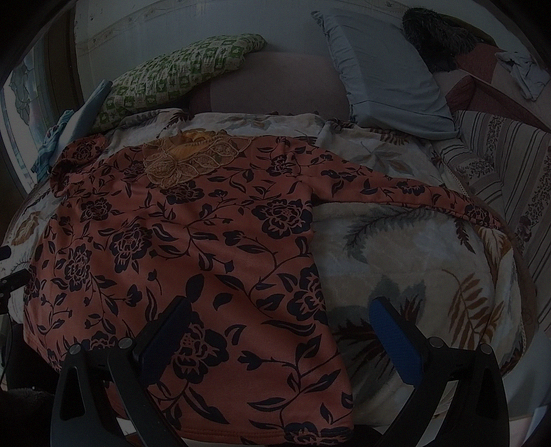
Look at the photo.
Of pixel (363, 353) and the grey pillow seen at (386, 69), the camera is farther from the grey pillow seen at (386, 69).
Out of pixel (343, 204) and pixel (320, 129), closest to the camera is pixel (343, 204).
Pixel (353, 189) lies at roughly 0.314 m from the camera.
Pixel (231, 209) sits 0.272 m from the camera.
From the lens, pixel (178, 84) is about 0.453 m away.
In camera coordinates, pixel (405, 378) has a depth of 0.062 m.
